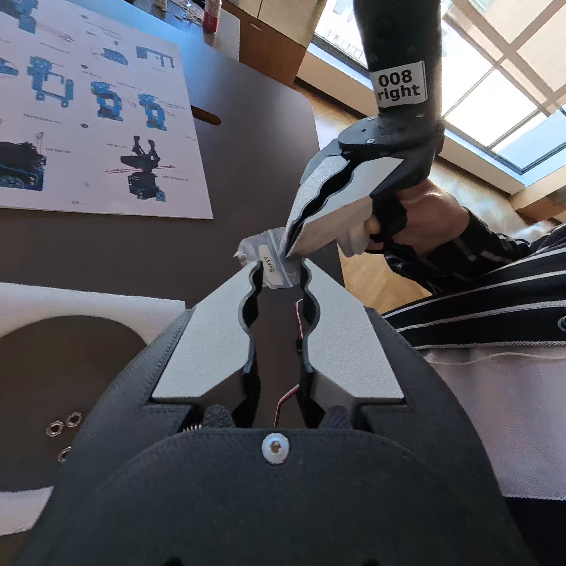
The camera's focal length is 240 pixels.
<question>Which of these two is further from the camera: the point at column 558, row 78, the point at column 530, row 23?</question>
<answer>The point at column 558, row 78</answer>
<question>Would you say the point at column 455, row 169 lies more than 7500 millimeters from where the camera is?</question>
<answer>No</answer>
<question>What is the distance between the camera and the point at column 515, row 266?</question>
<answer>~210 millimeters</answer>
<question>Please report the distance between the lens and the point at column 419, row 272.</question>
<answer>~279 millimeters</answer>
